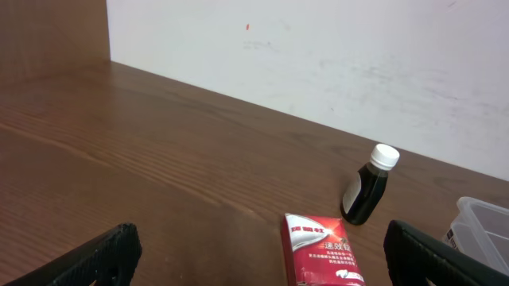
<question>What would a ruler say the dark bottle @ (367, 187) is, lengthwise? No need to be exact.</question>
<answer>12 centimeters.</answer>
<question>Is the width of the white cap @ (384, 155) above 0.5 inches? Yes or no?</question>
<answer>Yes.</answer>
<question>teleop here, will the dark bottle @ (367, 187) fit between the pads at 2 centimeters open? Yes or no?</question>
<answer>No.</answer>
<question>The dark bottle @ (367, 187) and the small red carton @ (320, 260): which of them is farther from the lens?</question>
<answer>The dark bottle.</answer>
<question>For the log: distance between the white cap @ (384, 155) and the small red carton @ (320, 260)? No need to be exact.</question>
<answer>15 centimeters.</answer>
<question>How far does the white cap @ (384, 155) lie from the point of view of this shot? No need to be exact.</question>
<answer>31 centimeters.</answer>
